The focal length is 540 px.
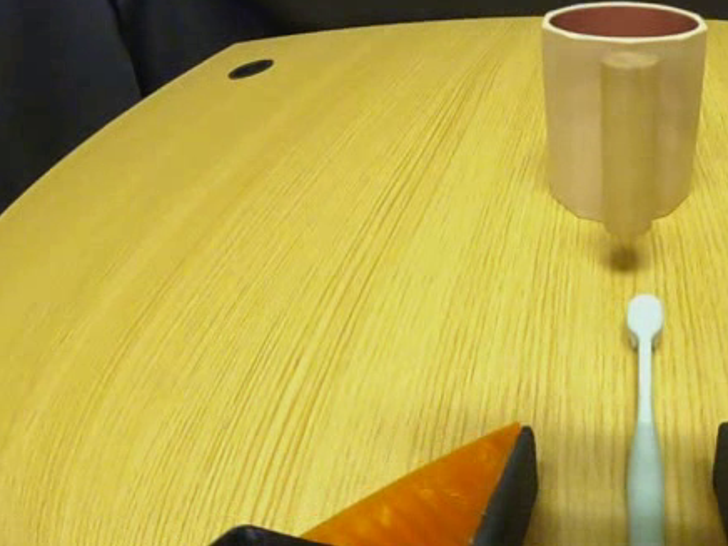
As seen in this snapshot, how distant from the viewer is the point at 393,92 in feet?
1.352

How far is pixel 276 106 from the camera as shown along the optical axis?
1.475 ft

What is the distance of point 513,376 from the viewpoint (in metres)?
0.186

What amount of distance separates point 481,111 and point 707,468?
299 mm

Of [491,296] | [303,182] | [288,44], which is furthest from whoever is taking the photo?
[288,44]

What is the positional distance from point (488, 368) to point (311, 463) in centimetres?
7.9

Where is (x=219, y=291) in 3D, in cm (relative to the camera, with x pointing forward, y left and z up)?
(27.3, 7.7, -1.2)

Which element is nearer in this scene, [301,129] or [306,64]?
[301,129]

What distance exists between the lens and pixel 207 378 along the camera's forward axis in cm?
23.0

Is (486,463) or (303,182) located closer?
(486,463)

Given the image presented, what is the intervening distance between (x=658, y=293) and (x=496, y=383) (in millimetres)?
79

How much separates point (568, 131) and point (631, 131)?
51 mm

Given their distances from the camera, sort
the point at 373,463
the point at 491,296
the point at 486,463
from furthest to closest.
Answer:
the point at 491,296 → the point at 373,463 → the point at 486,463

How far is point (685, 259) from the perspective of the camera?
19.7 cm

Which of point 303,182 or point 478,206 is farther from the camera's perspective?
point 303,182

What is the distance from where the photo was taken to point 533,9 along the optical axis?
0.504m

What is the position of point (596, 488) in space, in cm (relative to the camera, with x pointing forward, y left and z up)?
(14.4, -6.4, -7.8)

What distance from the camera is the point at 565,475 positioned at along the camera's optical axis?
151 millimetres

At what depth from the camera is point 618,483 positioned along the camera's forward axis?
0.142 meters

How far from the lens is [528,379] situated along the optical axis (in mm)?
182

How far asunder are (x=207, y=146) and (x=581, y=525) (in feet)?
1.297

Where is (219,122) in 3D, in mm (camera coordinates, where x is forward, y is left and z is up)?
(458, 142, 140)

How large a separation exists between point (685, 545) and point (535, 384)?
82mm
